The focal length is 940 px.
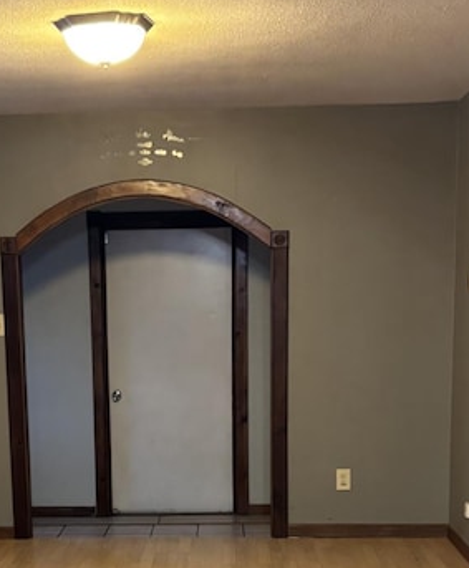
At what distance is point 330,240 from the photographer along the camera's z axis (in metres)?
5.31

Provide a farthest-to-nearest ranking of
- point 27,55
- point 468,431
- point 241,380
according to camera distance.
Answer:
1. point 241,380
2. point 468,431
3. point 27,55

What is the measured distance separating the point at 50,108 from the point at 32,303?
1429 mm

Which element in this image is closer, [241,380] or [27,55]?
[27,55]

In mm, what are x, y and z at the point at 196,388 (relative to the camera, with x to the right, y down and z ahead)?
(-243, 666, 5961)

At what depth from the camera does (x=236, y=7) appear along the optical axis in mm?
3340

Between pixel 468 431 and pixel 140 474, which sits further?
pixel 140 474

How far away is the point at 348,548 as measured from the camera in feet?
16.7

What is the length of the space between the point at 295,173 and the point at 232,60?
126 centimetres

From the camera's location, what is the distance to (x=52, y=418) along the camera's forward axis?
604 cm

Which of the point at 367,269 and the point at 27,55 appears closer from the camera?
the point at 27,55

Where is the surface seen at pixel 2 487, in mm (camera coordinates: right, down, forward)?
(-1345, 1175, 5273)

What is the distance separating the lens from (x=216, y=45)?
388 centimetres

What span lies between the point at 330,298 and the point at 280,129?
96cm

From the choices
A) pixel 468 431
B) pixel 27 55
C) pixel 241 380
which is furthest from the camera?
pixel 241 380

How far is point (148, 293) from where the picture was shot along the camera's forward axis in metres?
6.01

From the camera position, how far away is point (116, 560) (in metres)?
4.93

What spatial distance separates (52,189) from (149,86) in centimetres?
95

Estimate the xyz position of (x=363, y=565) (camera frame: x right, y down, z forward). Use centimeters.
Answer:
(67, 146, 478)

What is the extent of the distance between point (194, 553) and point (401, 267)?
6.38 feet

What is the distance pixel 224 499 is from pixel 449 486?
1478mm

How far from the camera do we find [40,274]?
604 cm

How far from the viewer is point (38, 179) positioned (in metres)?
5.29
